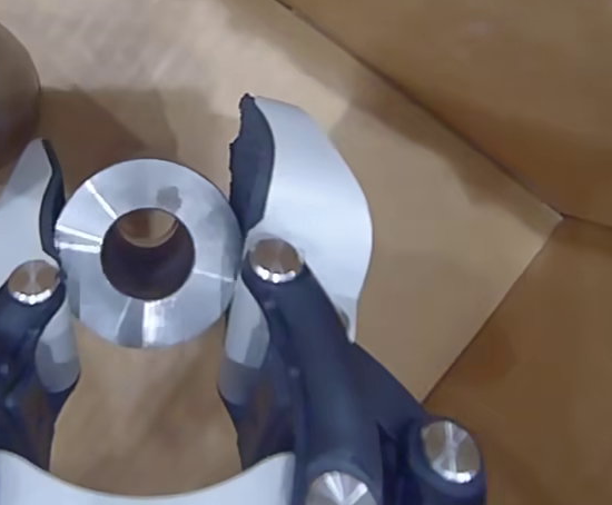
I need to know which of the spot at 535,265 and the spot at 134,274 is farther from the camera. the spot at 535,265
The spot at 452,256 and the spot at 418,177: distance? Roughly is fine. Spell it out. three centimetres
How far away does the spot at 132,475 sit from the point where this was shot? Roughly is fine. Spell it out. eighteen centimetres
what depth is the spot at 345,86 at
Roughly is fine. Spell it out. sixteen centimetres
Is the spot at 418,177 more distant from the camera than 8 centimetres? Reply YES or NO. YES
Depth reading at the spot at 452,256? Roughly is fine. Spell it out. nineteen centimetres
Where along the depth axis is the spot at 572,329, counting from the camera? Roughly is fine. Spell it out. eighteen centimetres
